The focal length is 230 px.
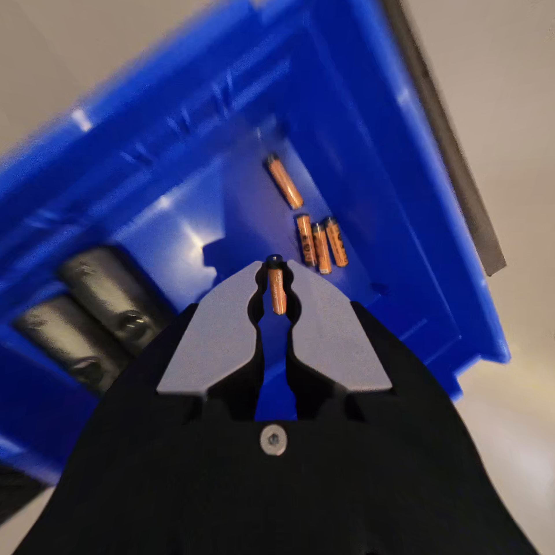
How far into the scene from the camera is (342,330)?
3.26 inches

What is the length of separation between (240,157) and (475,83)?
0.683 feet

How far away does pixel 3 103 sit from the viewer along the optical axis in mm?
142

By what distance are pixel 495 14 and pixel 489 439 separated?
1.782 ft

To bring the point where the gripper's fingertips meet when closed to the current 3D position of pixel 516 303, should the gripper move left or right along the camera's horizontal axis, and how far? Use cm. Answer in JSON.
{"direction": "right", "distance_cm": 28.3}

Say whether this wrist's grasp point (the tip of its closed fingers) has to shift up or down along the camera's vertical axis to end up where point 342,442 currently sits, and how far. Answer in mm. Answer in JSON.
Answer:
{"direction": "down", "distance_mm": 42}

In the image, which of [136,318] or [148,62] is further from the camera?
[136,318]

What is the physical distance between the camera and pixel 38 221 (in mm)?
97

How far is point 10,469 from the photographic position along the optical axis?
18.5cm

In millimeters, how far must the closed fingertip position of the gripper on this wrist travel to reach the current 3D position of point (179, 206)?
90

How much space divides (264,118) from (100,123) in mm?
119

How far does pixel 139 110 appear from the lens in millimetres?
81

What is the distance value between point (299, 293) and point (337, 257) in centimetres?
10.9

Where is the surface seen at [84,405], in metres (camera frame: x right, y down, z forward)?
(-0.159, 0.106, 0.192)

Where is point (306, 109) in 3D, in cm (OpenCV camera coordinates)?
(1.7, -9.9, 13.7)

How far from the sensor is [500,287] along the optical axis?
26.3cm

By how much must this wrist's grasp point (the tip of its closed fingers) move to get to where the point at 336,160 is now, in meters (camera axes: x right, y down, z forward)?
(0.038, -0.067, 0.002)

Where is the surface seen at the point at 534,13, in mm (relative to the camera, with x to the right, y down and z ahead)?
(209, -214, 189)

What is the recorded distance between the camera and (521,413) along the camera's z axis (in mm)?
383

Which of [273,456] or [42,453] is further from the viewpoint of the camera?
[42,453]

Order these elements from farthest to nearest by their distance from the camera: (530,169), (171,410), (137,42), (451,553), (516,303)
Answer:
(516,303)
(530,169)
(137,42)
(171,410)
(451,553)

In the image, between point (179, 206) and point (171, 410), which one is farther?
point (179, 206)

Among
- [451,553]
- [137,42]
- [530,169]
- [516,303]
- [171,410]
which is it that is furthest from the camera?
[516,303]

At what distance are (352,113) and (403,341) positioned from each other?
6.30 inches

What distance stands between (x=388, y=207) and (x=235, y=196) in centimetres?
10.9

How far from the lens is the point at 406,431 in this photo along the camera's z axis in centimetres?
5.5

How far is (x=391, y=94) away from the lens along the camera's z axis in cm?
9.1
